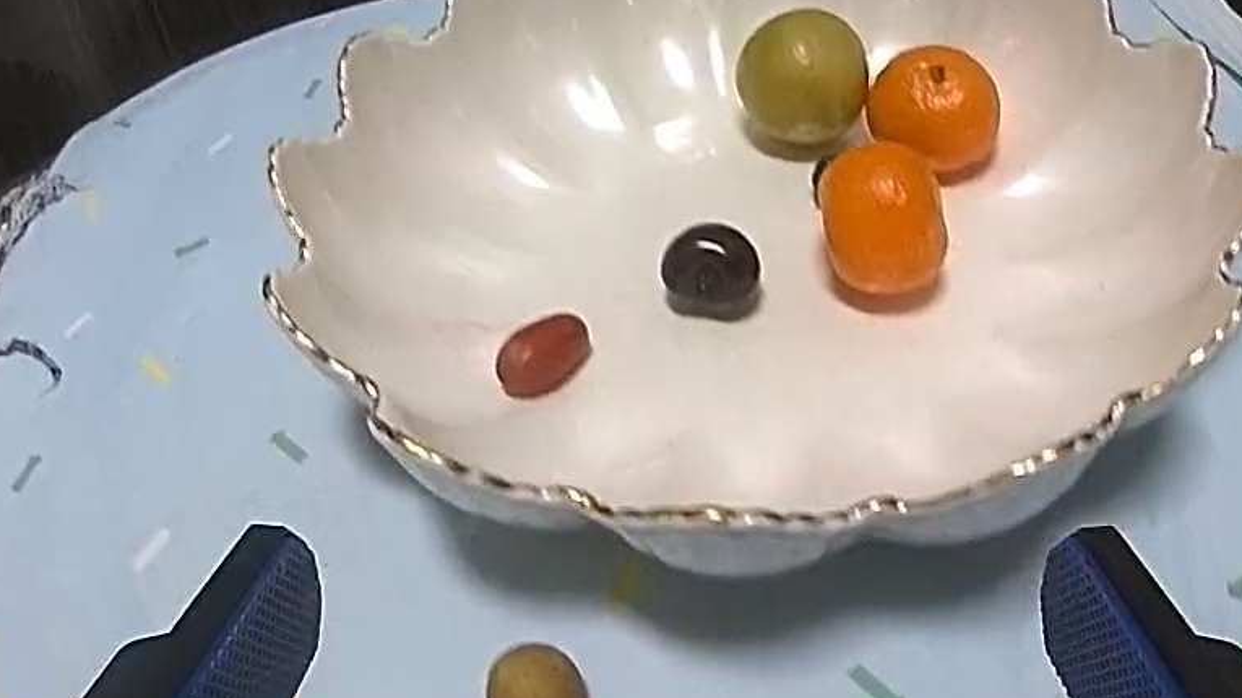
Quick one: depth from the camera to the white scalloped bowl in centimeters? Approx. 35.1 centimetres.
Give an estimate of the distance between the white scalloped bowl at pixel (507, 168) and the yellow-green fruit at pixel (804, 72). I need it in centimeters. Approx. 11.0 centimetres.
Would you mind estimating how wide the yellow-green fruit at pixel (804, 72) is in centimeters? Approx. 4.6 centimetres.
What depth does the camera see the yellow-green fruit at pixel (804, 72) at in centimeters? Approx. 33.5 centimetres.
